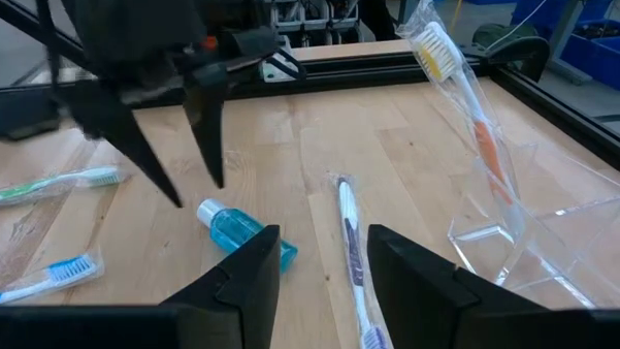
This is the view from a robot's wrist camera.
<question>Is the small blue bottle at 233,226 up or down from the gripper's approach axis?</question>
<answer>In the gripper's own frame, the vertical direction toward the small blue bottle at 233,226 is down.</answer>
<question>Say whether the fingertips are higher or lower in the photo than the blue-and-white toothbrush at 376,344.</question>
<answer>In the photo, the fingertips appear higher than the blue-and-white toothbrush at 376,344.</answer>
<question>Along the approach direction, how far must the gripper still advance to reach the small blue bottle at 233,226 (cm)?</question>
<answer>The small blue bottle at 233,226 is 13.6 centimeters ahead.</answer>
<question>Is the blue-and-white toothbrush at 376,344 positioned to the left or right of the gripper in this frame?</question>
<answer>Right for the blue-and-white toothbrush at 376,344.</answer>
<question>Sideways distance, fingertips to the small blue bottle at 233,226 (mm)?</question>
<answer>For the small blue bottle at 233,226: 56 millimeters to the left.</answer>
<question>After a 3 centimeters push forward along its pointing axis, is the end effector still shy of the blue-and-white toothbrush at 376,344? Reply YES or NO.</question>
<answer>YES</answer>
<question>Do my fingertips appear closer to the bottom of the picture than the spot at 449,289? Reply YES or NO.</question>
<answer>NO.</answer>
